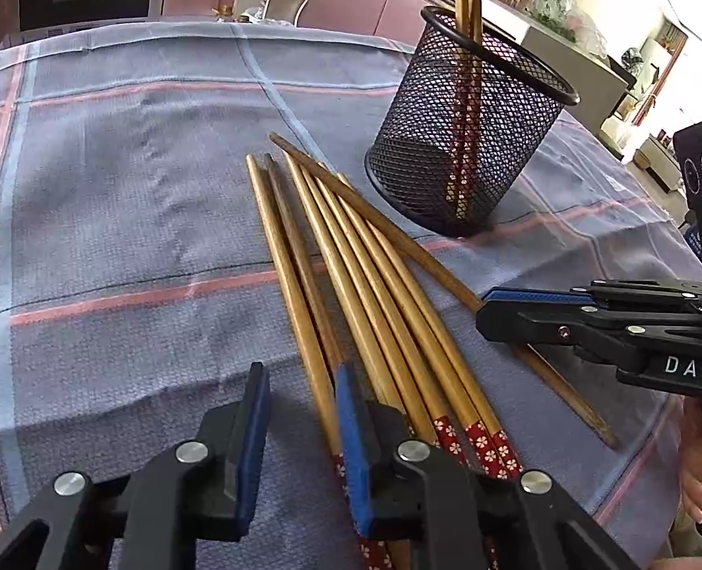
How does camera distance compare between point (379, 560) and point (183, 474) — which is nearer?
point (183, 474)

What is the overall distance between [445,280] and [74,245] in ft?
0.528

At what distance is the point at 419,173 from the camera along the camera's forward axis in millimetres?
197

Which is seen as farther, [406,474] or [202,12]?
[202,12]

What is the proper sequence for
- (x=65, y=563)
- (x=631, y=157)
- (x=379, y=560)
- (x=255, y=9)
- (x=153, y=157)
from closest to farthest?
(x=65, y=563) < (x=379, y=560) < (x=153, y=157) < (x=255, y=9) < (x=631, y=157)

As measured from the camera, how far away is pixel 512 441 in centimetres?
15.0

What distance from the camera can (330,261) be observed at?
0.168m

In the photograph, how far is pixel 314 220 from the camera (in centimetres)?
18.0

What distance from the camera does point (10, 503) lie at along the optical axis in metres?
0.071

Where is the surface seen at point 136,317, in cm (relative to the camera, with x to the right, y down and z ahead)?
(-7.2, 1.2, 12.4)

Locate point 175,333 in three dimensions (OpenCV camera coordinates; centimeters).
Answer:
(-5.9, 1.7, 12.8)

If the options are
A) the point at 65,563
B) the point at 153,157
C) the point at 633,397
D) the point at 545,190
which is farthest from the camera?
the point at 545,190

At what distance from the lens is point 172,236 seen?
0.150 m

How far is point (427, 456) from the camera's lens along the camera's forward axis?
0.079 meters

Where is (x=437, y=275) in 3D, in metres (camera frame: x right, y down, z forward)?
(0.041, -0.004, 0.188)

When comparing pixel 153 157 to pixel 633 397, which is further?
pixel 633 397

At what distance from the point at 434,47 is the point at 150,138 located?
0.146 metres

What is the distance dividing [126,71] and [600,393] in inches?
13.39

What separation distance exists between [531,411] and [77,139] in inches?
9.93

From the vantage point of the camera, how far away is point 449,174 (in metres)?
0.190

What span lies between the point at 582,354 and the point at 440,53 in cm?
14.1

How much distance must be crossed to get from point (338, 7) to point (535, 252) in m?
1.171

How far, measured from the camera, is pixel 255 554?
0.312 feet
